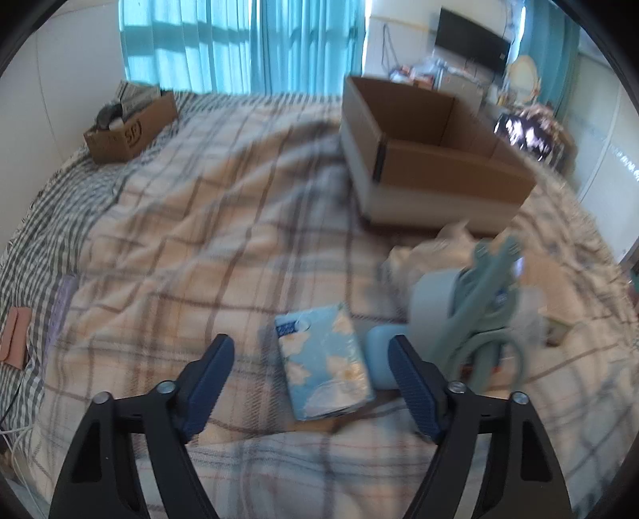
**Question:** Given the tissue pack at (324, 362) and the blanket at (192, 240), return the one farther from the camera.
**Answer:** the blanket

**Question:** Given the pale blue case at (380, 355) and the spot at (225, 135), return the one farther from the camera.
**Answer:** the spot at (225, 135)

**Question:** Given the spot at (158, 113) and the open cardboard box at (431, 156), return the one farther from the camera.
**Answer:** the spot at (158, 113)

**Question:** Given the spot at (165, 306) and the spot at (401, 236), return the one farther from the camera.
**Answer:** the spot at (401, 236)

